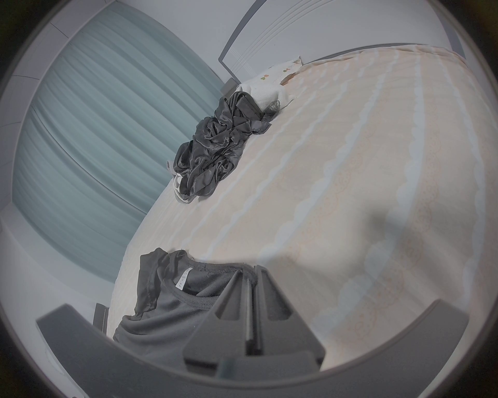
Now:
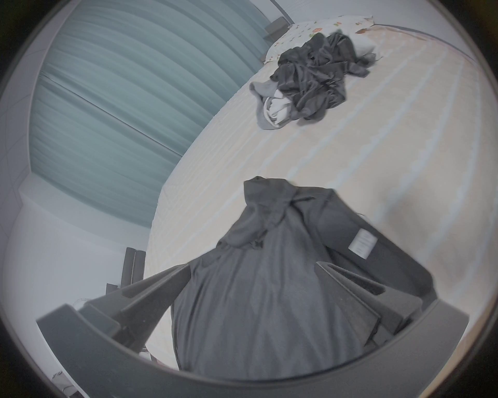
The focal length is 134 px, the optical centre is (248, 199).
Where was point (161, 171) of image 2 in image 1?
[128, 228]
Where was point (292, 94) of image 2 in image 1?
[186, 172]
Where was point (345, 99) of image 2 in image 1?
[234, 166]
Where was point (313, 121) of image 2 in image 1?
[206, 197]
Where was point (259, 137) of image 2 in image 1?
[177, 211]
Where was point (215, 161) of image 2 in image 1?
[154, 229]
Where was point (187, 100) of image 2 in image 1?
[152, 162]
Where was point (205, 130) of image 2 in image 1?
[163, 192]
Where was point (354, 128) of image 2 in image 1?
[226, 204]
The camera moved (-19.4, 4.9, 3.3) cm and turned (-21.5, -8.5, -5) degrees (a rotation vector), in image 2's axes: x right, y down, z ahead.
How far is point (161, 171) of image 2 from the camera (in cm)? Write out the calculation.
Same point in image 1: (128, 228)
Lens distortion: too large to triangulate
Estimated depth ≈ 151.3 cm
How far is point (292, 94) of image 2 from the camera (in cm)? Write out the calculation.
Same point in image 1: (186, 172)
Lens distortion: too large to triangulate
Estimated depth ≈ 24.4 cm
